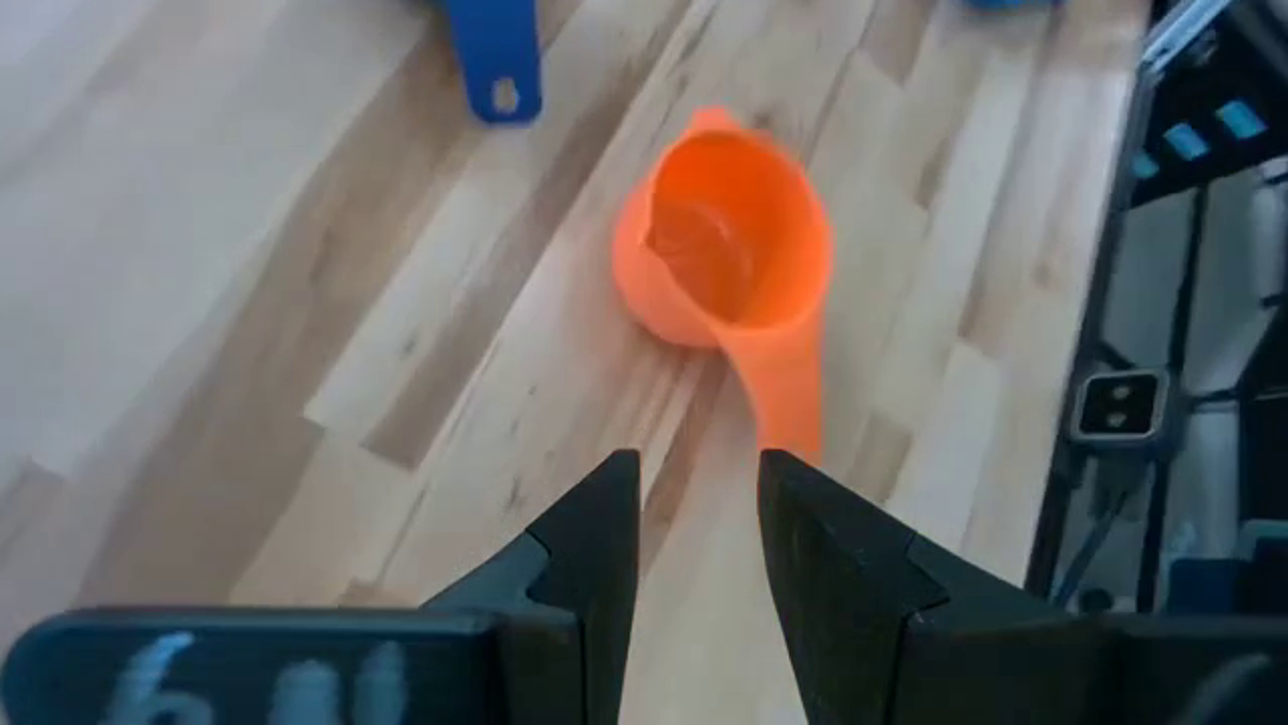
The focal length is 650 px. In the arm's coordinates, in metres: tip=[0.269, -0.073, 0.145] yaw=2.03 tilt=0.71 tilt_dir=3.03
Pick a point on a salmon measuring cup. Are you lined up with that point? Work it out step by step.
Salmon measuring cup: pixel (721, 240)
Spot straight below the gripper: (501, 504)
Error right in the image ~ 0.095 m
Error up in the image ~ 0.122 m
Image right, in the arm's axes = (cos(yaw), sin(yaw)) = (cos(2.03), sin(2.03)) = (-0.443, 0.896)
Image up, in the arm's axes = (-sin(yaw), cos(yaw)) = (-0.896, -0.443)
Move = error right * image right + error up * image up = 0.095 * (-0.443, 0.896) + 0.122 * (-0.896, -0.443) = (-0.151, 0.031) m
Target = tip + move = (0.269, -0.073) + (-0.151, 0.031) = (0.118, -0.042) m
Distance to move = sqrt((-0.151)**2 + 0.031**2) = 0.154 m
Lined up (within 0.02 m)? 0.154 >= 0.02, so no
